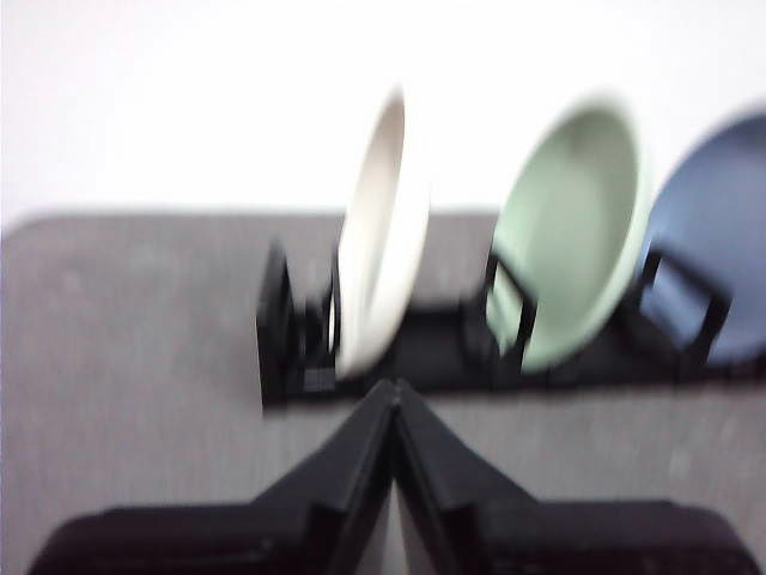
Input: Straight-line distance, gripper fingertips to the green plate at (575, 234)? Roughly is fine. Don't use digits.
Output: three hundred thirty-five millimetres
Input: fingertips to the blue plate at (718, 240), forward component along the gripper's pointing direction only? Roughly is fine. Don't use digits.
Output: three hundred forty-five millimetres
Input: I need to line up with the blue plate at (718, 240). How far sideways? Roughly is fine. Don't use digits.
Output: right two hundred eighty-four millimetres
